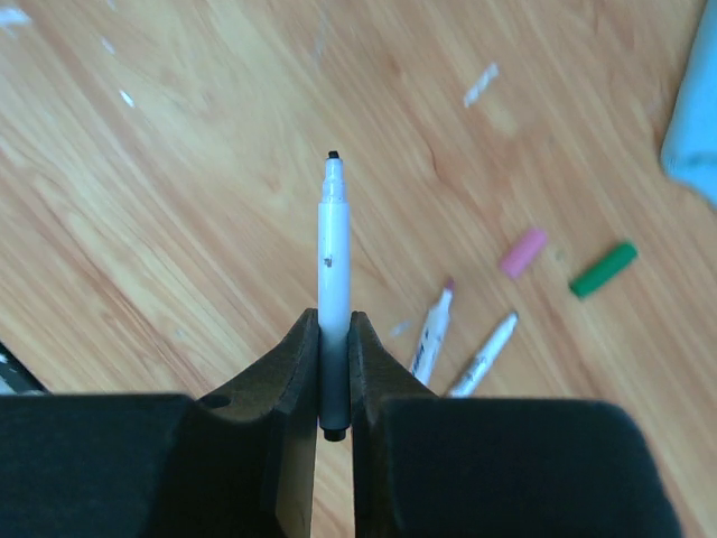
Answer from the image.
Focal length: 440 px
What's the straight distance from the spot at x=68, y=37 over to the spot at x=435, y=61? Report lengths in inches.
7.4 in
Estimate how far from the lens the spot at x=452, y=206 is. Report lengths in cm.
24.6 cm
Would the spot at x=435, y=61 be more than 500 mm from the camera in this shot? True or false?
false
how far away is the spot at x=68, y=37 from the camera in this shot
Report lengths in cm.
21.6 cm
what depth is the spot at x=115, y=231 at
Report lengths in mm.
232 mm
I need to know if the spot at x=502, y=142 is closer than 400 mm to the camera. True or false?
true
